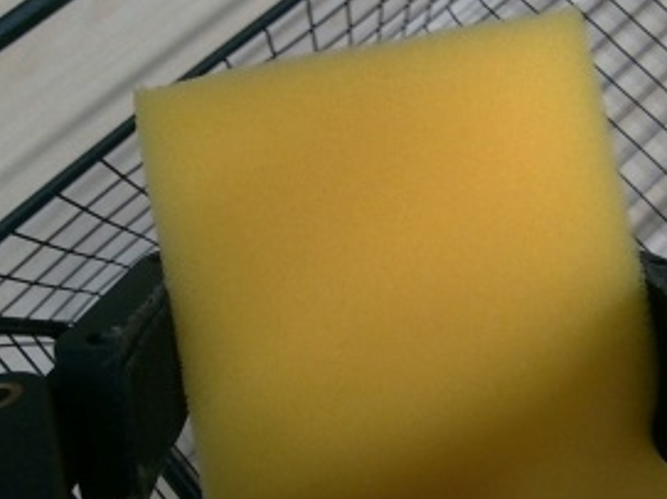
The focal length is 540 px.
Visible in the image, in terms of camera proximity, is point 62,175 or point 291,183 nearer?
point 291,183

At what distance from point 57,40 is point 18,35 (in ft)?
0.501

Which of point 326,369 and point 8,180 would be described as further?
point 8,180

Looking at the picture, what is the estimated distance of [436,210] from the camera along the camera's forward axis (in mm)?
72

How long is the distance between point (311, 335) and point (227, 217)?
19 mm

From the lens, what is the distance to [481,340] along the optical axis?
0.237 ft

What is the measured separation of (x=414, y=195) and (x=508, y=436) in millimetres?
35

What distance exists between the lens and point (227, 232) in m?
0.072

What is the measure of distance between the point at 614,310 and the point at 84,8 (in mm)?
224

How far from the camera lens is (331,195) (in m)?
0.072

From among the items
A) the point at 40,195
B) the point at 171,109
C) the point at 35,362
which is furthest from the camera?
the point at 35,362

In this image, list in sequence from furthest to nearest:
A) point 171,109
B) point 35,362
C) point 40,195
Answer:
point 35,362 > point 40,195 > point 171,109

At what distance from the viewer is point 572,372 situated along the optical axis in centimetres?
7.3

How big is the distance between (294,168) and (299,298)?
0.017 m

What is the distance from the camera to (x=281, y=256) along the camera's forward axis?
0.235 ft

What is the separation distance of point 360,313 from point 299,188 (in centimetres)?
1.9

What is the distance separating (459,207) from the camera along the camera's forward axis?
2.84 inches

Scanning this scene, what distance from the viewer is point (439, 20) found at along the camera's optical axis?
0.207 metres

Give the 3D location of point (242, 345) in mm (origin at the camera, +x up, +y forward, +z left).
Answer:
(-13, 72, 12)

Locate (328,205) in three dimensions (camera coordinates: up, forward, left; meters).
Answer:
(0.006, 0.072, 0.001)

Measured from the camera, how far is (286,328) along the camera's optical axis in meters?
0.072

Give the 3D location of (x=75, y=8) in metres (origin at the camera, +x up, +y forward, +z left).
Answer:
(0.097, 0.215, 0.104)
